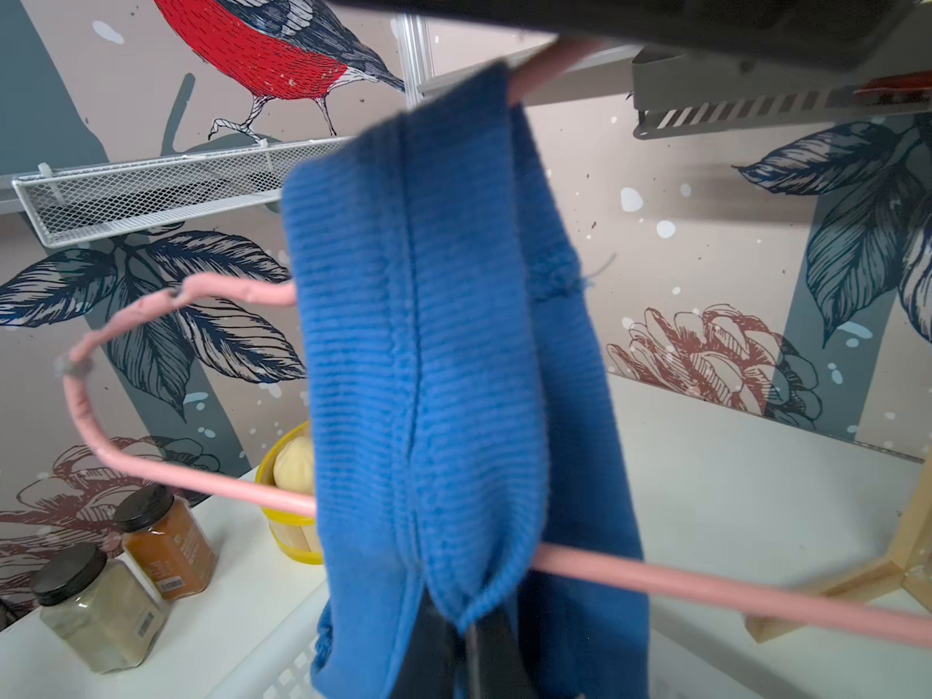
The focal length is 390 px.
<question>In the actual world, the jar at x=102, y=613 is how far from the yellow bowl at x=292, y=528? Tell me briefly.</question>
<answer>Estimated: 14.8 cm.</answer>
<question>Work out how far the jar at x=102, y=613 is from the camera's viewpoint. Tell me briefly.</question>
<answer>It's about 31.7 cm away.</answer>
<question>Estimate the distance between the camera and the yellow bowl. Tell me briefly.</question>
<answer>Close to 39.0 cm.</answer>
